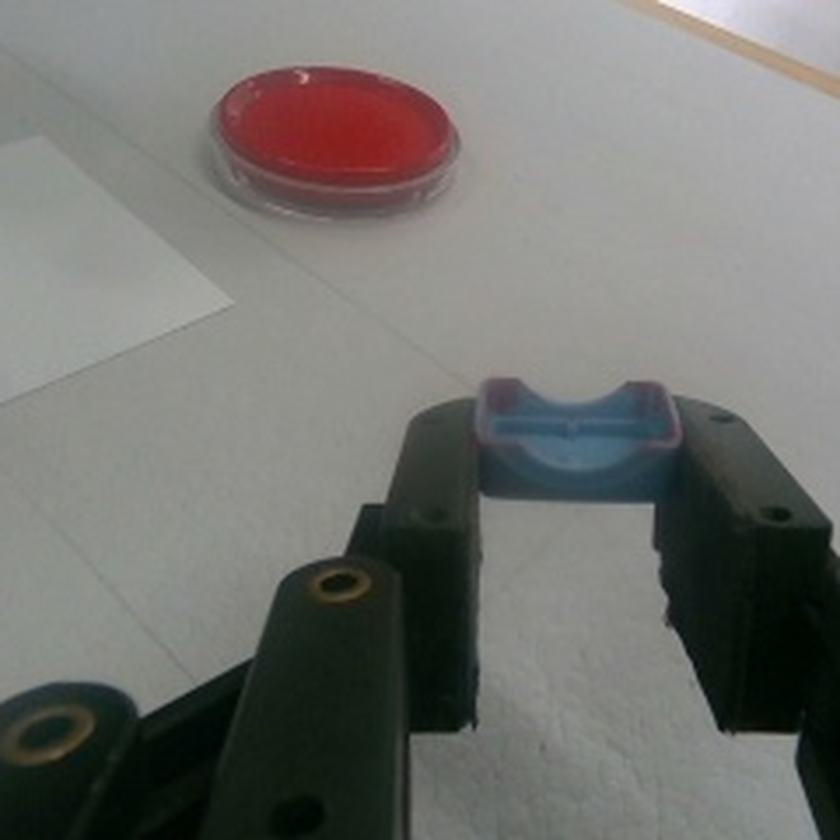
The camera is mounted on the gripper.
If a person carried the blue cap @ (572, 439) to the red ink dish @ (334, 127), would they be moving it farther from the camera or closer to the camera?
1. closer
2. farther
2
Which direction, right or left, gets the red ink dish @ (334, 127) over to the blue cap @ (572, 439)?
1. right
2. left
1
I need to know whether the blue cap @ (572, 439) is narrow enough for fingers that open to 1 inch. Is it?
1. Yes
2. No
1
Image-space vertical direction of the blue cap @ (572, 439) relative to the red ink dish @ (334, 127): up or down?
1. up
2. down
2
